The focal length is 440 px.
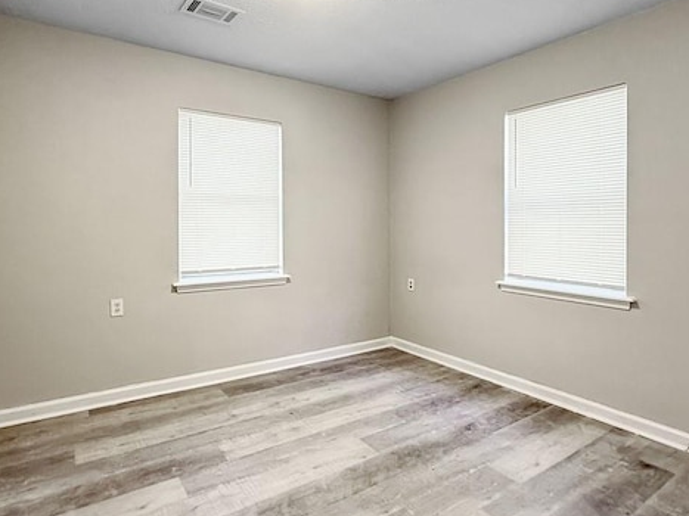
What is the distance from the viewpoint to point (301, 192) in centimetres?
384

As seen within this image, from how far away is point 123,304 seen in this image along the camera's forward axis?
3.07 m

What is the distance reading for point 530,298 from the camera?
10.5 feet

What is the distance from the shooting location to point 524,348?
3250 mm

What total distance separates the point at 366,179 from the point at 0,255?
2891mm

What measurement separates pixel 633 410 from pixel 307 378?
2235 millimetres

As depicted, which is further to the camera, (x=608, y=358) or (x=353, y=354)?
(x=353, y=354)

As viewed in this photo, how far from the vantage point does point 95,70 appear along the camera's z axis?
2.87 meters

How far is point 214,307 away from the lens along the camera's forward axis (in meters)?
3.45

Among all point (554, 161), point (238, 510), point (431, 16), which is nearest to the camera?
point (238, 510)

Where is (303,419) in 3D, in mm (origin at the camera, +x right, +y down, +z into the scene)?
(-262, 1023, 2825)

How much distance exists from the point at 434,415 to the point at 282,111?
2668mm

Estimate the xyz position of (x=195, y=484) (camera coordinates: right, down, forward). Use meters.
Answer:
(-0.71, 1.08, 2.14)

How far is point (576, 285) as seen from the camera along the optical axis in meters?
3.05

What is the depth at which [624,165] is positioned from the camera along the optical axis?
2.65 metres

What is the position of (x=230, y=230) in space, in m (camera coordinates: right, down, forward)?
(-0.92, -0.23, 3.54)

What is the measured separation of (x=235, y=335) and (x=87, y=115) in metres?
1.90

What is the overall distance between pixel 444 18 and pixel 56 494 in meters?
3.24

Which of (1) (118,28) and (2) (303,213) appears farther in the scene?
(2) (303,213)

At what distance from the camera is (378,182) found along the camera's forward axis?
14.2ft

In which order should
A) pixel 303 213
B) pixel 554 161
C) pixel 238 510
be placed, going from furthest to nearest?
pixel 303 213, pixel 554 161, pixel 238 510

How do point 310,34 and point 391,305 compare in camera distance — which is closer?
point 310,34

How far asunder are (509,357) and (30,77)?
3.79 m
